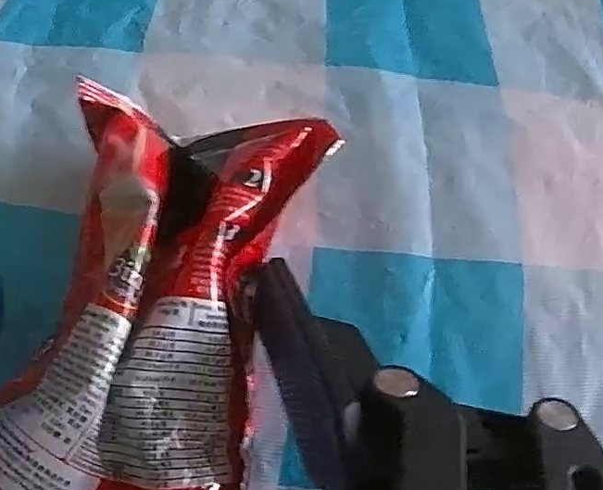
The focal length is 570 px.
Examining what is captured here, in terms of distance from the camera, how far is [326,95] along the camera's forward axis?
0.521ft

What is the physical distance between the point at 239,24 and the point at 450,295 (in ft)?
0.338

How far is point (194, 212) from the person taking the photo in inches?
4.48

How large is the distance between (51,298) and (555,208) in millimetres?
134

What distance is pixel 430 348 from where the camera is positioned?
0.430 feet

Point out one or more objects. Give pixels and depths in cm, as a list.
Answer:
- crumpled red snack wrapper [160, 351]: 10.1 cm

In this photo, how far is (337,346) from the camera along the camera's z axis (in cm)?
9.4

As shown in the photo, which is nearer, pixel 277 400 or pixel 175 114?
pixel 277 400

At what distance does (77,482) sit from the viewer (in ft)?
0.289

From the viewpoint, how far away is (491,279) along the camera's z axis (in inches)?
5.50

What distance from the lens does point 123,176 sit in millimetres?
110

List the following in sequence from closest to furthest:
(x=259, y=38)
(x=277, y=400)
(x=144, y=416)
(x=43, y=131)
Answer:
(x=144, y=416)
(x=277, y=400)
(x=43, y=131)
(x=259, y=38)

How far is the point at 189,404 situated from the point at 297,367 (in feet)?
0.075

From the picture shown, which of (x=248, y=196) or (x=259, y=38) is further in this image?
(x=259, y=38)

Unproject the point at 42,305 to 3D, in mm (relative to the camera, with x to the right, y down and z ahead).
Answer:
(-60, 16, 125)

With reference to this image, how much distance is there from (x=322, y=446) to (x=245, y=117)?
9.8 cm

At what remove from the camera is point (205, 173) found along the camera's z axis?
118mm

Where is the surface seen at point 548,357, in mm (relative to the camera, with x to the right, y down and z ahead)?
(63, 30, 132)
